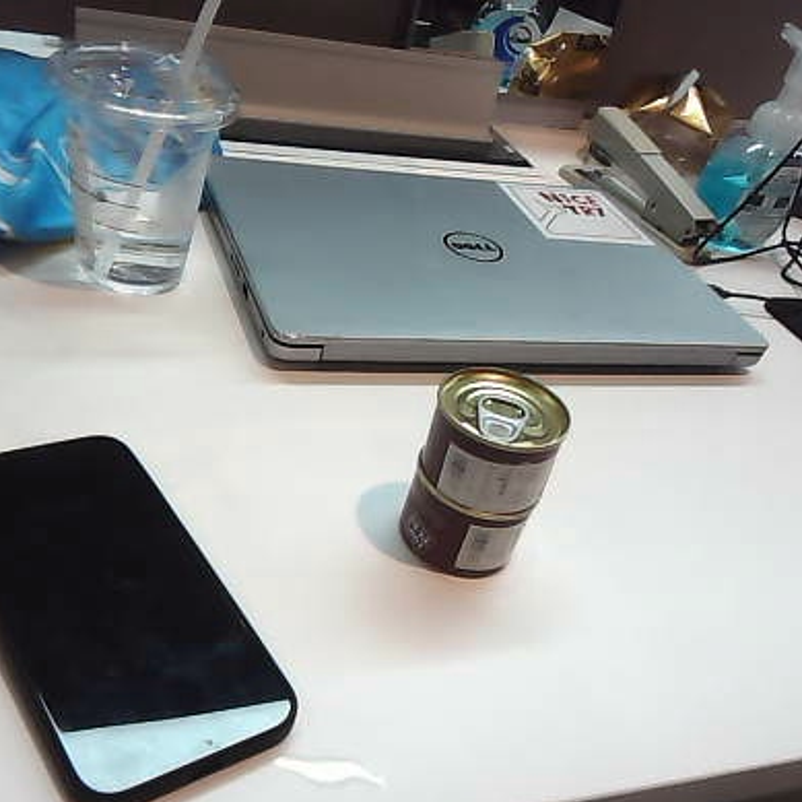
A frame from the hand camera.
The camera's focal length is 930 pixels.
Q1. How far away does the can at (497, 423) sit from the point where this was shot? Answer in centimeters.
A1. Roughly 37.0 cm from the viewpoint.

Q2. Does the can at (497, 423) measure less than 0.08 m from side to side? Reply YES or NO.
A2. YES

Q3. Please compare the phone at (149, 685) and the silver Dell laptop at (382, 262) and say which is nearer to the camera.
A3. That would be the phone.

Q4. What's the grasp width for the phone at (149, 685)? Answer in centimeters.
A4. The phone at (149, 685): about 8.3 cm.

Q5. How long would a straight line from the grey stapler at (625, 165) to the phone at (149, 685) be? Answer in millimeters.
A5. Looks like 628 mm.

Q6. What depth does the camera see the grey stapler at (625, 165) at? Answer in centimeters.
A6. The grey stapler at (625, 165) sits about 75.8 cm away.

